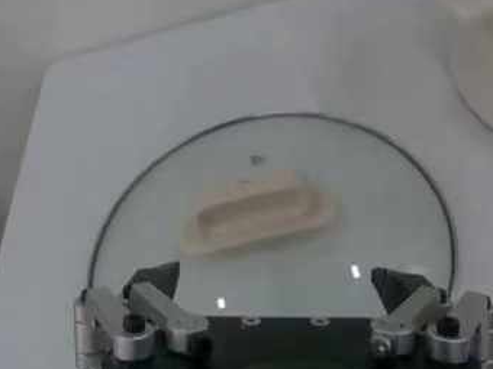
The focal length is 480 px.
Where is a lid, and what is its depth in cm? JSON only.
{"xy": [286, 203], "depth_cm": 34.2}
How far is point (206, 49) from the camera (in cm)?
56.9
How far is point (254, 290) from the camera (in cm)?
33.8
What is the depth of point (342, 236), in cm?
35.0
